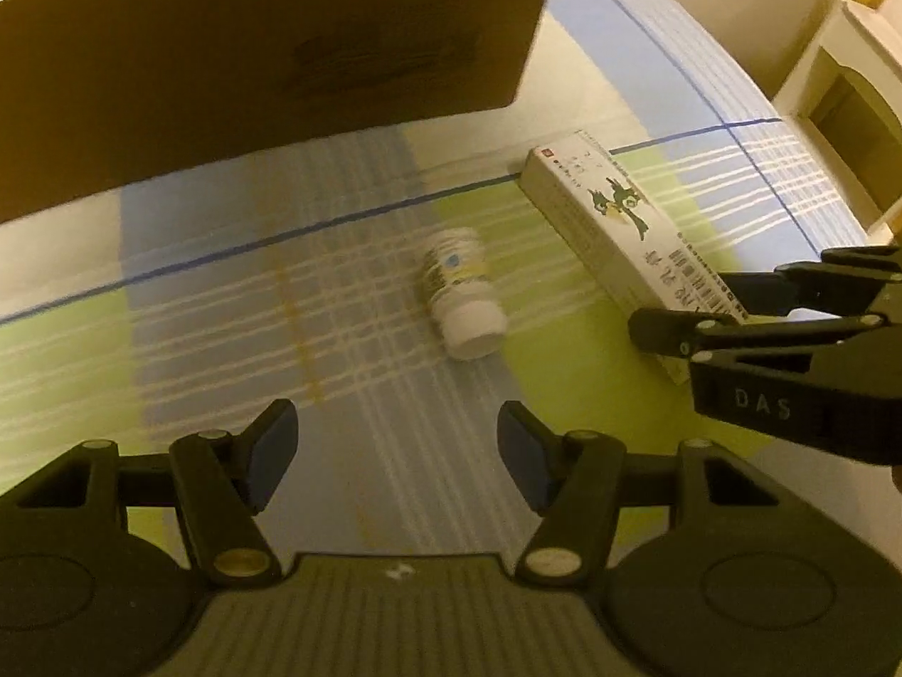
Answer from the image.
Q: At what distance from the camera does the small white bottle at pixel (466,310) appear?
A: 7.7 in
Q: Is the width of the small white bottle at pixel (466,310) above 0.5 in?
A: Yes
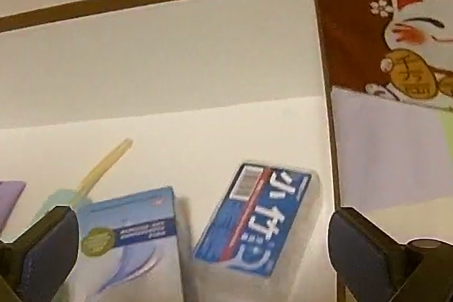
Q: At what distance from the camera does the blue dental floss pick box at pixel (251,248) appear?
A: 11.6 in
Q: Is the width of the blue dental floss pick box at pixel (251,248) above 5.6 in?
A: No
